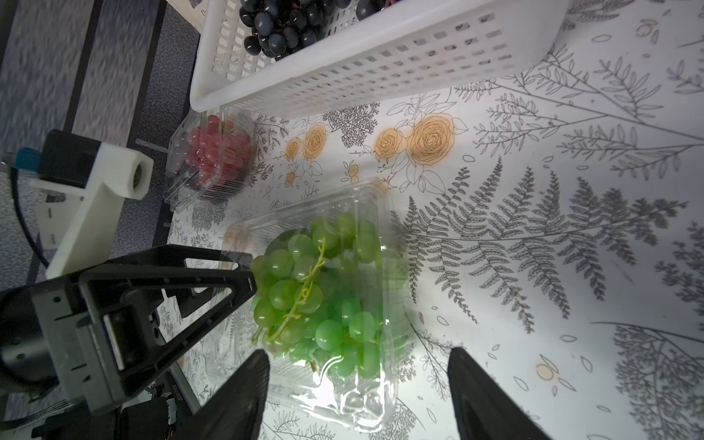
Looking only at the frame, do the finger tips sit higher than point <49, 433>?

Yes.

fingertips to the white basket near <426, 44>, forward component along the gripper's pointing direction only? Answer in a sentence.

Along the gripper's pointing direction, the white basket near <426, 44> lies ahead of the fingertips by 9.3 centimetres.

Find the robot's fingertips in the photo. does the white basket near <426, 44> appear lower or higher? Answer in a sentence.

In the photo, the white basket near <426, 44> appears higher than the robot's fingertips.

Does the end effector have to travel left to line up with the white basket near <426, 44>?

No

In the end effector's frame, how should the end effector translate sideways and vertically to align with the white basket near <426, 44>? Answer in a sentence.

In the gripper frame, pointing the fingers straight at the white basket near <426, 44> calls for a shift of 3.7 centimetres right and 10.8 centimetres up.

